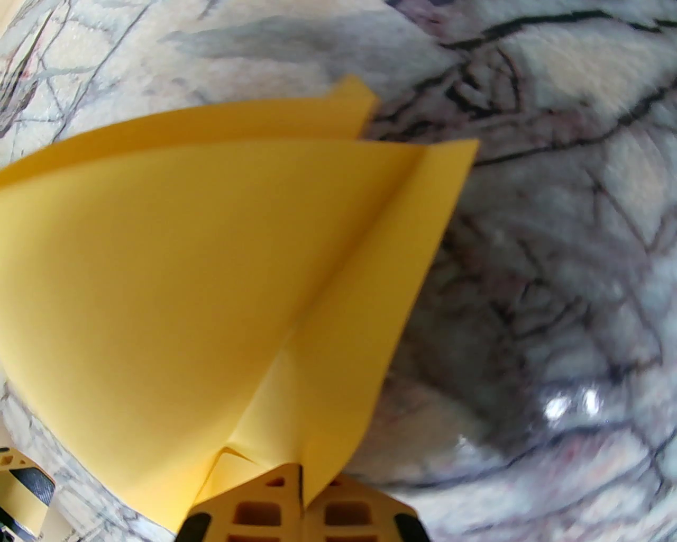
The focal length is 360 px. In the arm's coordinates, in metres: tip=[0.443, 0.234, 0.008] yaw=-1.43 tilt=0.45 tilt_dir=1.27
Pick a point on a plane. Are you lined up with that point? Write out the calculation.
Plane: pixel (211, 276)
Where the gripper would land: (314, 450)
Offset right in the image ≈ -0.020 m
Offset up in the image ≈ 0.051 m
Image right, in the arm's axes = (cos(yaw), sin(yaw)) = (cos(-1.43), sin(-1.43)) = (0.140, -0.990)
Image up, in the arm's axes = (-sin(yaw), cos(yaw)) = (0.990, 0.140)
Move = offset right × image right + offset up × image up = -0.020 × (0.140, -0.990) + 0.051 × (0.990, 0.140) = (0.048, 0.027) m
New position = tip + move = (0.443, 0.234) + (0.048, 0.027) = (0.491, 0.261) m
Distance to move = √(0.048² + 0.027²) = 0.055 m
Lined up (within 0.02 m)? 0.055 ≥ 0.02, so no
